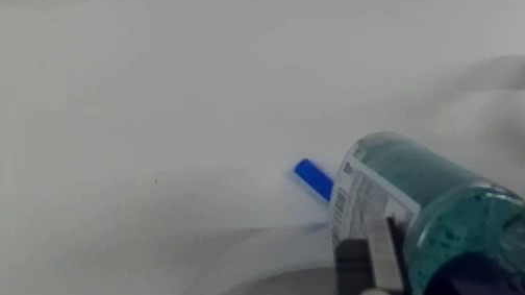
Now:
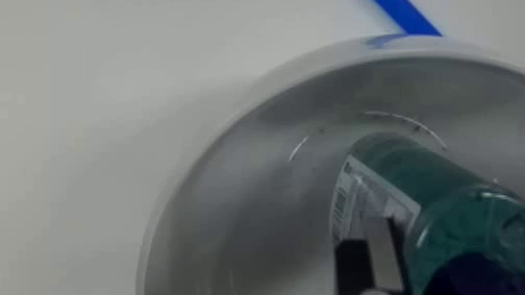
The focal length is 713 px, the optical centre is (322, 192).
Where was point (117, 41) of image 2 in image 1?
[108, 214]
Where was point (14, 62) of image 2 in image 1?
[26, 230]
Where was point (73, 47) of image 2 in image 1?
[74, 219]
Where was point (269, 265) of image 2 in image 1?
out of view
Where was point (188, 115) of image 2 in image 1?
[164, 266]
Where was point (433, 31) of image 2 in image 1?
hidden
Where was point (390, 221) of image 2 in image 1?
on the gripper
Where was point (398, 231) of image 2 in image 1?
on the gripper
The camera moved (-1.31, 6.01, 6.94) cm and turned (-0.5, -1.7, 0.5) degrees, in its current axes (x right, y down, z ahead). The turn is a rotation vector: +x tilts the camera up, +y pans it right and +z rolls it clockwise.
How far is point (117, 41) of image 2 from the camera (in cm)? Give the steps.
Same point in image 1: (108, 214)
Lens distortion: small
Without the rotation = (108, 214) rotated by (0.5, 1.7, -0.5) degrees = (131, 209)
Shift in y = 209 - 41 = 168 px
Pixels from centre = 209 - 192 = 17 px
Depth = (focal length * move down - pixels from centre * move ahead) / shift = (713 * 6.01 - 17 * 6.94) / 168 = (4285.13 - 117.98) / 168 = 4167.15 / 168 = 24.8 cm
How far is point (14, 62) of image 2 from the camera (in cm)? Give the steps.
Same point in image 1: (26, 230)
Lens distortion: small
Without the rotation = (26, 230) rotated by (0.5, 1.7, -0.5) degrees = (51, 226)
Shift in y = 226 - 62 = 164 px
Pixels from centre = 226 - 192 = 34 px
Depth = (focal length * move down - pixels from centre * move ahead) / shift = (713 * 6.01 - 34 * 6.94) / 164 = (4285.13 - 235.96) / 164 = 4049.17 / 164 = 24.7 cm
